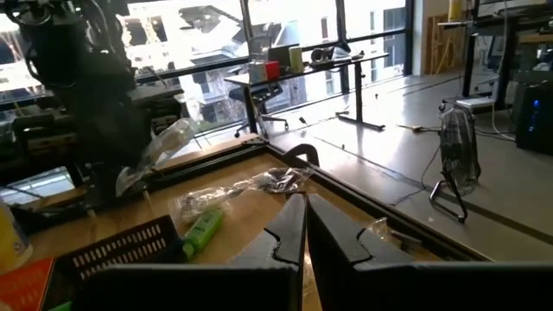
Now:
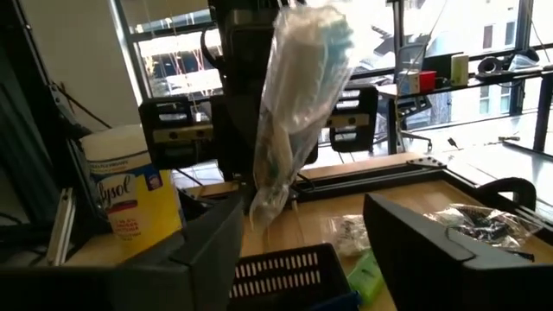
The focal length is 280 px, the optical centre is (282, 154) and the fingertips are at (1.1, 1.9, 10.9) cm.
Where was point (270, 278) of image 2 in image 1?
[121, 255]
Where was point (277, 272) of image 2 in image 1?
[127, 248]
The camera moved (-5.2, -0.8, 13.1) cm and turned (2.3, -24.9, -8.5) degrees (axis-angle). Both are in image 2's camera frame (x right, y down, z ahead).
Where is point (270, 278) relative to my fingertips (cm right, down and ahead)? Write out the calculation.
Same point in image 1: (121, 255)
Lens distortion: small
Without the rotation = (121, 255) rotated by (-2.3, 24.9, 8.5) degrees = (244, 239)
Shift in y = 239 − 278 = -39 px
Pixels from centre = 239 − 154 = 85 px
Depth = (focal length × move down − pixels from centre × move ahead) / shift = (280 × (-0.8) − 85 × 13.1) / (-39) = (-224 − 1113.5) / (-39) = -1337.5 / (-39) = 34.3 cm
Right of the camera = (x − centre x) × depth / focal length = (270 − 282) × 34.3 / 280 = -1.5 cm
Down from the camera = (y − centre y) × depth / focal length = (278 − 154) × 34.3 / 280 = 15.2 cm
From the fingertips = (right, down, depth) − fingertips = (-1.5, 15.2, 34.3) − (1.1, 1.9, 10.9) = (-2.6, 13.3, 23.4) cm
Between the fingers? no
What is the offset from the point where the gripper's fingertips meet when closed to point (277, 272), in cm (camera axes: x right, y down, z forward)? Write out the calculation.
Same point in image 1: (127, 248)
Lens distortion: small
Without the rotation = (127, 248) rotated by (-2.3, 24.9, 8.5) degrees = (250, 235)
Shift in y = 235 − 272 = -37 px
Pixels from centre = 235 − 154 = 81 px
Depth = (focal length × move down − pixels from centre × move ahead) / shift = (280 × (-0.8) − 81 × 13.1) / (-37) = (-224 − 1061.1) / (-37) = -1285.1 / (-37) = 34.7 cm
Right of the camera = (x − centre x) × depth / focal length = (277 − 282) × 34.7 / 280 = -0.6 cm
Down from the camera = (y − centre y) × depth / focal length = (272 − 154) × 34.7 / 280 = 14.6 cm
From the fingertips = (right, down, depth) − fingertips = (-0.6, 14.6, 34.7) − (1.1, 1.9, 10.9) = (-1.7, 12.7, 23.8) cm
Between the fingers? no
